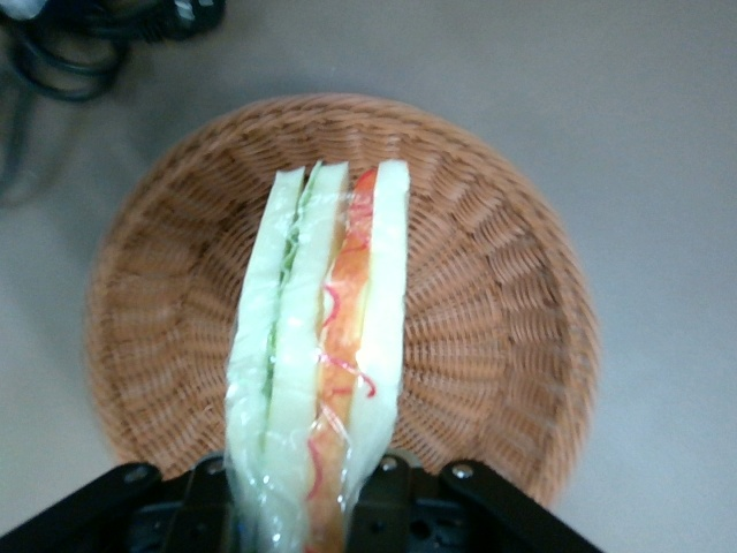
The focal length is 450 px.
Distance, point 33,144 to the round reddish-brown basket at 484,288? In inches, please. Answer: 13.0
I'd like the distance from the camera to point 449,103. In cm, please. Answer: 28.0
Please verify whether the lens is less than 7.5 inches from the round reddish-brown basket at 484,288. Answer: nope
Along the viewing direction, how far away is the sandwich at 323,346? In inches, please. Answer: 4.4
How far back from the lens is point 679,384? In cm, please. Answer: 28.3
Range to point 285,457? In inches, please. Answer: 4.0
